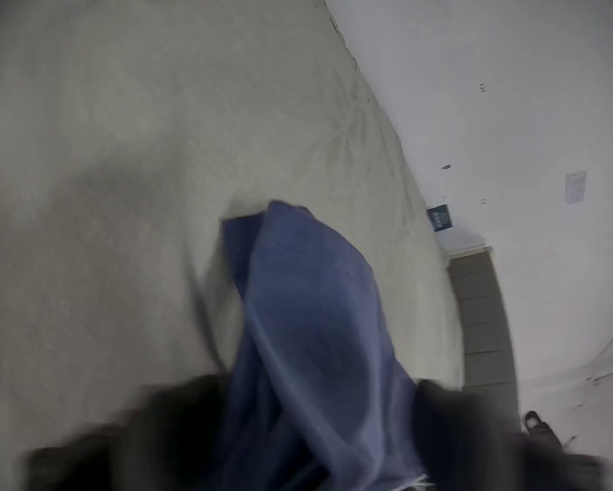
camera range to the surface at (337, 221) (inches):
9.2
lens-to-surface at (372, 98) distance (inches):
28.9
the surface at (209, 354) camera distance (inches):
3.9
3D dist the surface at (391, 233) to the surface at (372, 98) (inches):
23.9
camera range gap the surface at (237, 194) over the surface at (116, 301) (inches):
2.6
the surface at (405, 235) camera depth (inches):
18.8
